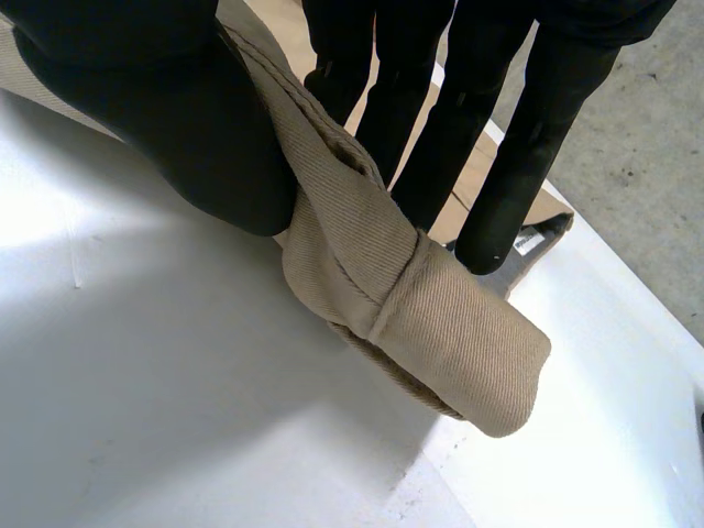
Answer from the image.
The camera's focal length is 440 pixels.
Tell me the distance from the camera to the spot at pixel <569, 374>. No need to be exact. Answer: about 26 centimetres
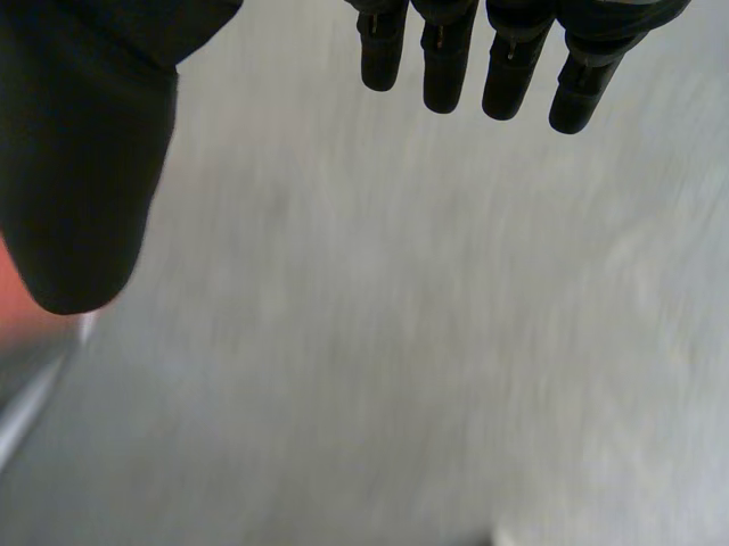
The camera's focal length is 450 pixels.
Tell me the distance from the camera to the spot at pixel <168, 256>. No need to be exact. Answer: about 64 centimetres
